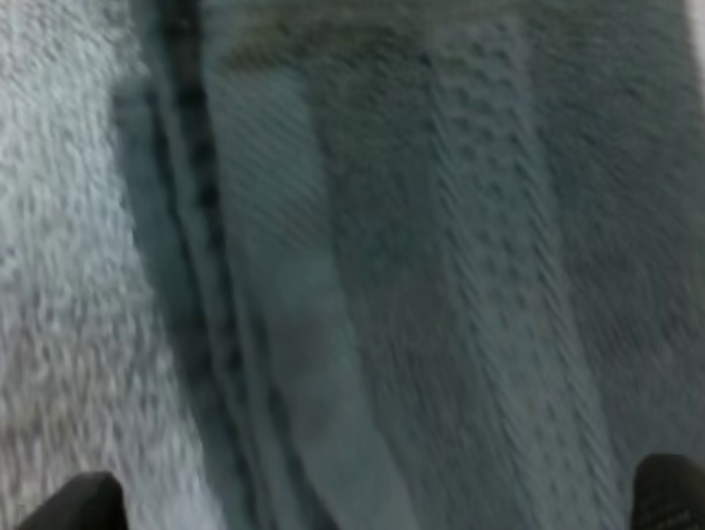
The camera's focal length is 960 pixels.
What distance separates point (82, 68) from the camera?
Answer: Its depth is about 15.8 centimetres.
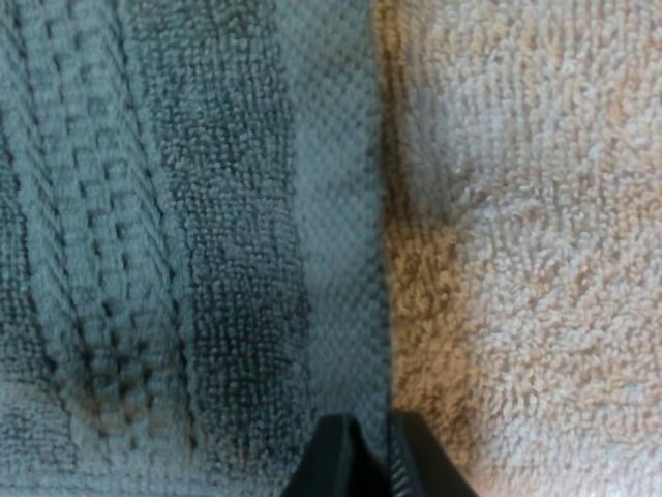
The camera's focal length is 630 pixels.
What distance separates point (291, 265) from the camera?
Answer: Its depth is about 12.3 centimetres.
